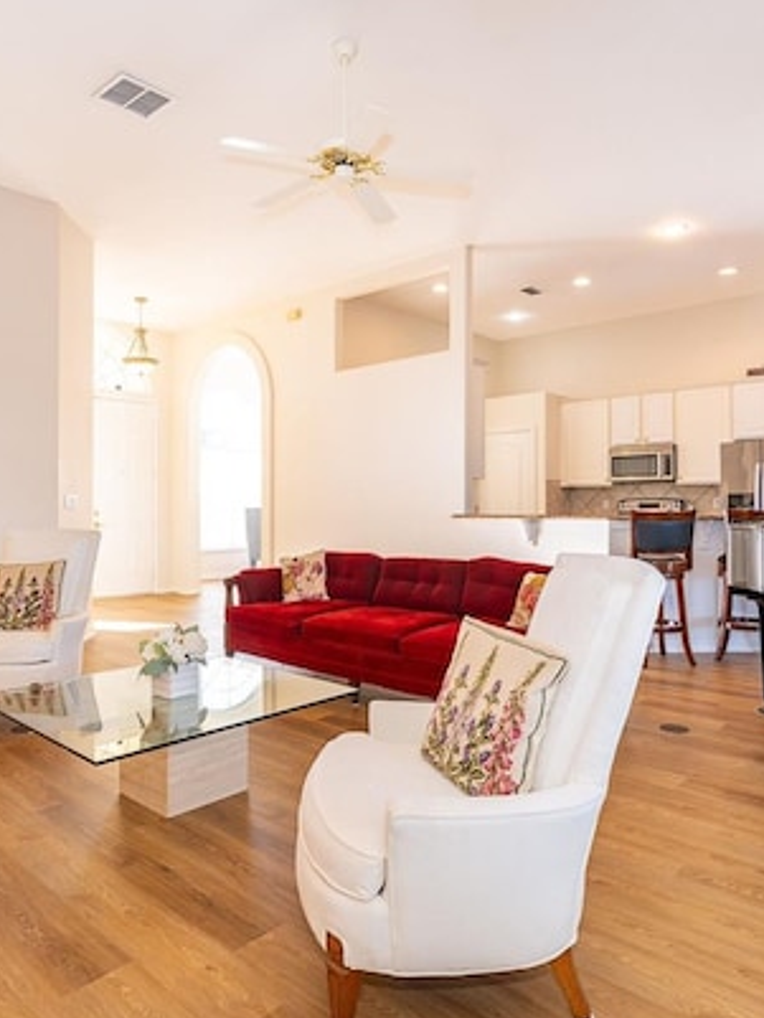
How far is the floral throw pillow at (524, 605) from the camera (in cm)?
382.4
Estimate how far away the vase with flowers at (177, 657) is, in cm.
273.6
